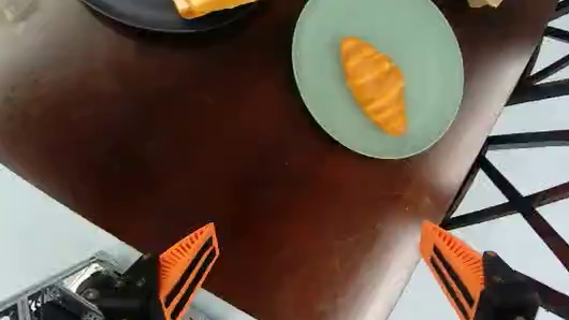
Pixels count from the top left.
Operator: What would you say the width of the golden-brown croissant is? Measure in cm. A rough figure will do. Write numbers in words.
Robot: seven centimetres
Operator: What's the z-distance of the round pale-green plate from the camera? Measure in cm. A rough figure will do. Write numbers in words.
Robot: thirty-three centimetres
Operator: Determine the length of the golden-brown croissant. Measure in cm. A rough figure will do. Write numbers in words.
Robot: eleven centimetres
Operator: Estimate the distance that separates the dark wooden table and the round pale-green plate. Measure in cm. A rough figure will do. Write numbers in words.
Robot: fifteen centimetres
